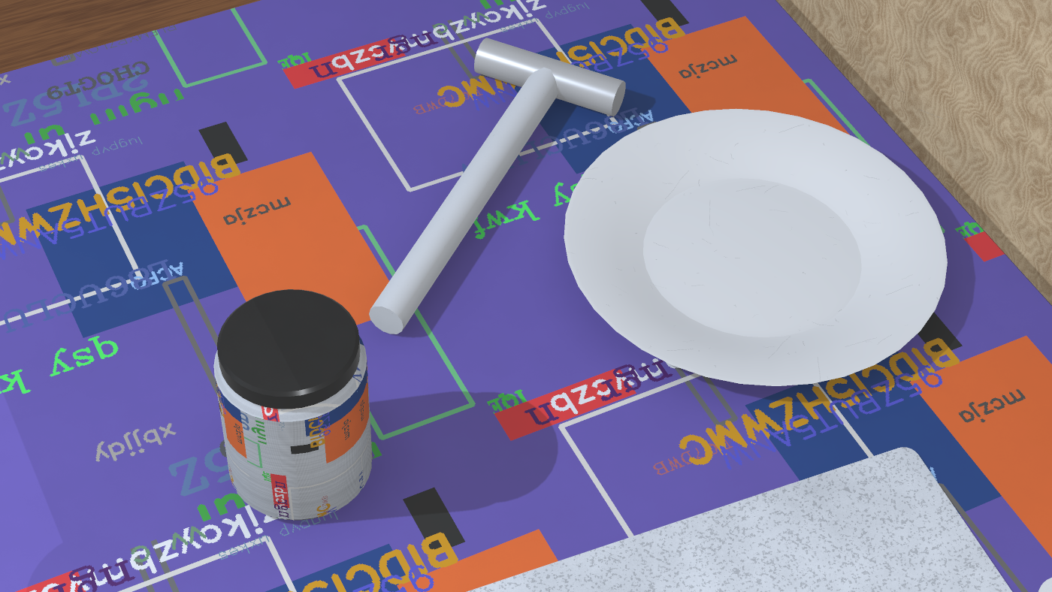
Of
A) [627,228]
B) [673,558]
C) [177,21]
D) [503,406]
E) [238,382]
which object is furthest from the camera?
[177,21]

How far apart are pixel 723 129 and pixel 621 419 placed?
0.872 feet

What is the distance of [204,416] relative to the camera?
1.183 metres

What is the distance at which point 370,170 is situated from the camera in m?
1.334

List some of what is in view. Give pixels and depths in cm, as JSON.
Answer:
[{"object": "plate", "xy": [755, 247], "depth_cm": 128.8}, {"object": "hammer", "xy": [490, 164], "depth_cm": 130.6}]

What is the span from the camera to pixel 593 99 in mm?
1365

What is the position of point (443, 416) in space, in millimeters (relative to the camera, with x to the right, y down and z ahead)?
(-52, 76, 1188)

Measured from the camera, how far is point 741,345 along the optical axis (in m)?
1.224

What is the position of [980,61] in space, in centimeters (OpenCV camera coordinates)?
(31.5, -16.3, 130.5)

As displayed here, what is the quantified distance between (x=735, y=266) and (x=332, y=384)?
1.124 ft

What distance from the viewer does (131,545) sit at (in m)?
1.117

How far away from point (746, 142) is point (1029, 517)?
34.8 centimetres

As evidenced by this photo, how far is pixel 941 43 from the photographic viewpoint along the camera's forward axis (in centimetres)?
134.2

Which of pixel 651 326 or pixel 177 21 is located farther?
pixel 177 21

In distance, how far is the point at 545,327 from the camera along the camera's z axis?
4.069 feet

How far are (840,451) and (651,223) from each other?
0.727ft

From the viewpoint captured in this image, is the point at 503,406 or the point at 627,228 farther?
the point at 627,228

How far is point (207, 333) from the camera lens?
1.228 metres
